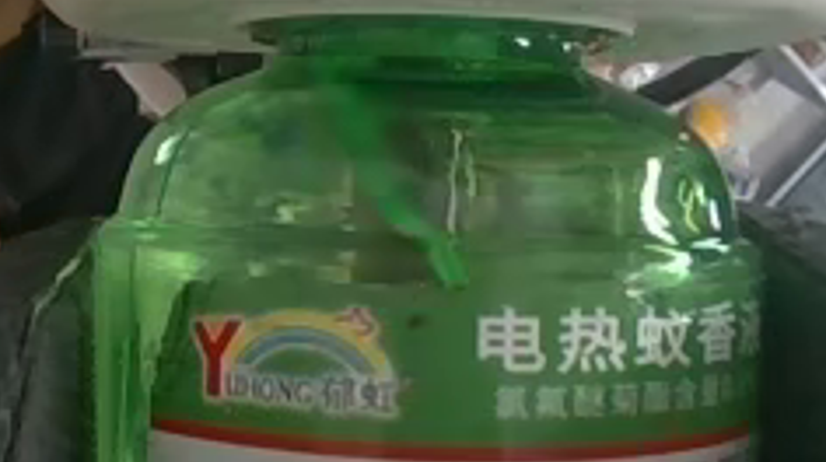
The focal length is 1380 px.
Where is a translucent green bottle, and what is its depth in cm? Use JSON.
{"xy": [428, 407], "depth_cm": 7.8}
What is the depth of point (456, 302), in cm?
7.9
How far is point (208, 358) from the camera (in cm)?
8.3
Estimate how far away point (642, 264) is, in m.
0.082
